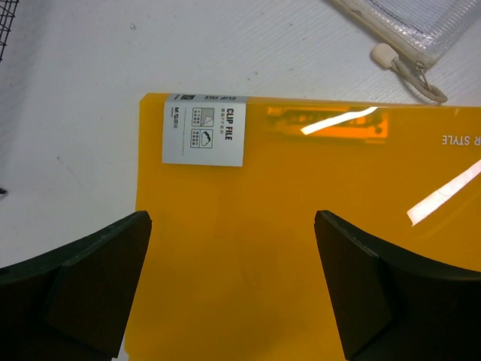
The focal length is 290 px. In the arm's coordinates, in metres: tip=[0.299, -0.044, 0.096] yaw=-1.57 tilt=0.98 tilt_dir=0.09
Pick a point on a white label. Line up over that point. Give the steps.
White label: pixel (204, 125)
Spot straight below the gripper: (251, 214)
Error right in the image ≈ -0.037 m
Error up in the image ≈ 0.074 m
Image right, in the arm's axes = (cos(yaw), sin(yaw)) = (cos(-1.57), sin(-1.57)) = (0.001, -1.000)
Image up, in the arm's axes = (-sin(yaw), cos(yaw)) = (1.000, 0.001)
Move = error right × image right + error up × image up = -0.037 × (0.001, -1.000) + 0.074 × (1.000, 0.001) = (0.074, 0.037) m
Target = tip + move = (0.299, -0.044) + (0.074, 0.037) = (0.373, -0.007) m
Length of the move = √(0.074² + 0.037²) = 0.083 m
Lined up before moving (within 0.02 m)? 0.083 ≥ 0.02, so no
